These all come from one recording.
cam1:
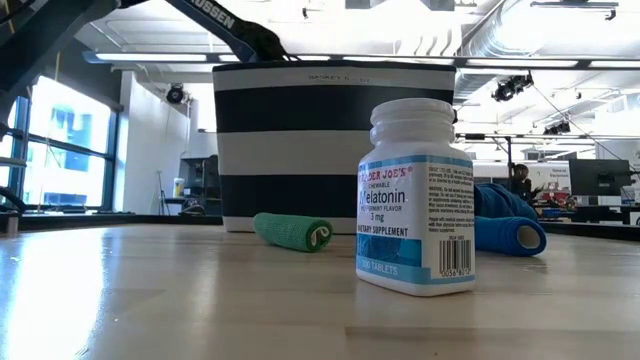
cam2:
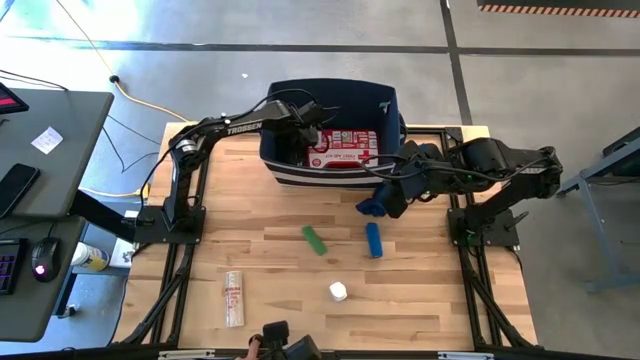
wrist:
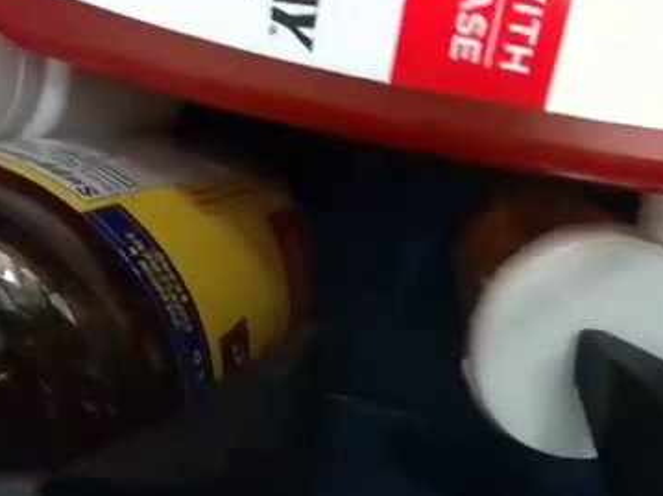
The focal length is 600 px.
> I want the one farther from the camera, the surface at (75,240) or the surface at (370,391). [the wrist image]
The more distant is the surface at (370,391).
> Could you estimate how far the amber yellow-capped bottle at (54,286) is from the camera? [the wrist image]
The depth is 81 millimetres.
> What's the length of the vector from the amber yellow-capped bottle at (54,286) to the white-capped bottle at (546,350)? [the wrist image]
approx 75 millimetres
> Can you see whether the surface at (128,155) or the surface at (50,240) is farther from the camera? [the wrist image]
The surface at (128,155) is further.
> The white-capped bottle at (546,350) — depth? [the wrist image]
Estimated at 99 millimetres.
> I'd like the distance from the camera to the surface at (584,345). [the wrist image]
Approximately 97 millimetres.
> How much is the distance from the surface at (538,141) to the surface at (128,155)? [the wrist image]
Roughly 74 millimetres in a straight line.
